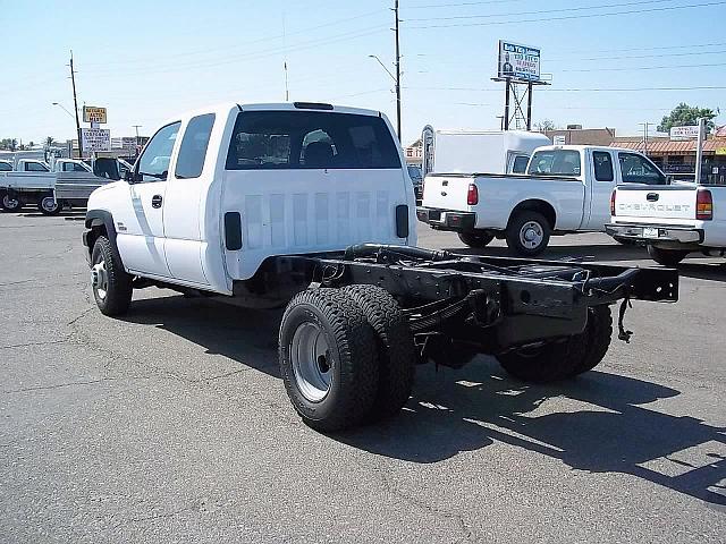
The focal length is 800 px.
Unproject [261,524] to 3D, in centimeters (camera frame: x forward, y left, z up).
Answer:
(387, 49, -122)

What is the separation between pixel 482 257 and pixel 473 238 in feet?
34.2

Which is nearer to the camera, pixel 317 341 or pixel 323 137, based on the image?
pixel 317 341

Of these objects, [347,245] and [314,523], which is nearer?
[314,523]

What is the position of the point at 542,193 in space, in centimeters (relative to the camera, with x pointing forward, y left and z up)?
(1473, -330, 145)

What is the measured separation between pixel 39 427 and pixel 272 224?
238 cm

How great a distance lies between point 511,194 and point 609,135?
59.5 m

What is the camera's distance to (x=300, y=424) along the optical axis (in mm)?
5332

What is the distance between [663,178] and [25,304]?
1204 centimetres

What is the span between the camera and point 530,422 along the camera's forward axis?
211 inches

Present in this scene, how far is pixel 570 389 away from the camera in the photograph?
612 cm

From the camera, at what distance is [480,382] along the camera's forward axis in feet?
20.7

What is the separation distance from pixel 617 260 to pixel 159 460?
11.5 meters

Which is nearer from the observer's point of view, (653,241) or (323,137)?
(323,137)

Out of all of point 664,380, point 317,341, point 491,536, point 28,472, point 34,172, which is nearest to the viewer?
point 491,536

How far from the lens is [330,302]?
16.8 feet

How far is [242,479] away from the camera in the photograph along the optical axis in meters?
4.40

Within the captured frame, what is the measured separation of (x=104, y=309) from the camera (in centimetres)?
888

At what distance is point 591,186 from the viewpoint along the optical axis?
50.3 ft

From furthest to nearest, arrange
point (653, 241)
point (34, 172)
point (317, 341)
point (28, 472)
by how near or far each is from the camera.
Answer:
point (34, 172), point (653, 241), point (317, 341), point (28, 472)

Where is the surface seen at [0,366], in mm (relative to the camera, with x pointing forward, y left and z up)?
(6832, 3088, -807)

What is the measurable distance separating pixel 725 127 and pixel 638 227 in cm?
4999

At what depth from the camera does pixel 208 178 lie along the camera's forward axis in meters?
6.44
